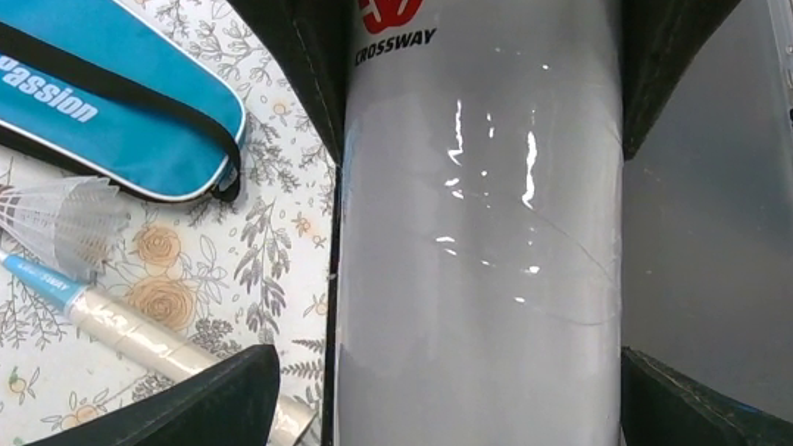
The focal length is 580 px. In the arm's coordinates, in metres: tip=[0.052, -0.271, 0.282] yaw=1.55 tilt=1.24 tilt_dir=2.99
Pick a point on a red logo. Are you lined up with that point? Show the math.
Red logo: at (390, 12)
Going straight down, the gripper lands at: (446, 360)
Offset right in the picture ~ -0.031 m
Offset up in the picture ~ 0.053 m
Picture right, in the arm's axes = (cos(yaw), sin(yaw)) = (cos(1.55), sin(1.55)) = (0.021, 1.000)
Picture up, in the arm's axes = (-sin(yaw), cos(yaw)) = (-1.000, 0.021)
Move = offset right * picture right + offset up * picture up = -0.031 * (0.021, 1.000) + 0.053 * (-1.000, 0.021) = (-0.054, -0.030) m
Target = tip + move = (0.052, -0.271) + (-0.054, -0.030) = (-0.002, -0.301) m
Distance to move = sqrt((-0.054)**2 + (-0.030)**2) = 0.062 m
Lined up (within 0.02 m)? 0.062 >= 0.02, so no
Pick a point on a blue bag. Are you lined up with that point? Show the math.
Blue bag: at (96, 93)
Going straight down, the gripper lands at: (446, 360)
Offset right in the picture ~ -0.165 m
Offset up in the picture ~ 0.216 m
Picture right, in the arm's axes = (cos(yaw), sin(yaw)) = (cos(1.55), sin(1.55)) = (0.021, 1.000)
Picture up, in the arm's axes = (-sin(yaw), cos(yaw)) = (-1.000, 0.021)
Move = offset right * picture right + offset up * picture up = -0.165 * (0.021, 1.000) + 0.216 * (-1.000, 0.021) = (-0.219, -0.160) m
Target = tip + move = (0.052, -0.271) + (-0.219, -0.160) = (-0.167, -0.431) m
Distance to move = sqrt((-0.219)**2 + (-0.160)**2) = 0.271 m
Lined up (within 0.02 m)? 0.271 >= 0.02, so no
